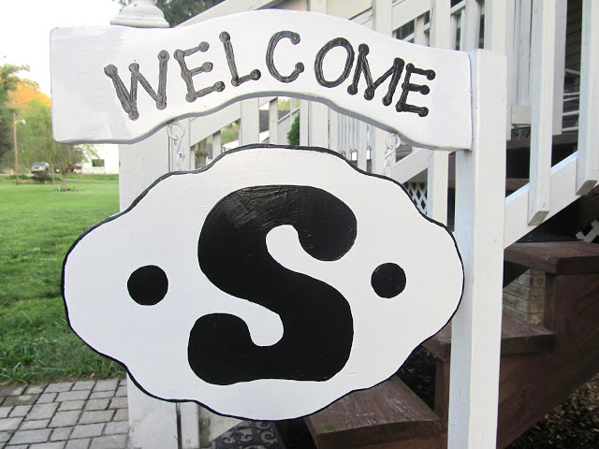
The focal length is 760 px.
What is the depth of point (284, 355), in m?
1.58
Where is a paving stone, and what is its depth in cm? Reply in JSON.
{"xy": [30, 436], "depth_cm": 291.9}
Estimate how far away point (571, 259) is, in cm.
206.9
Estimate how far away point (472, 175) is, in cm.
169.6
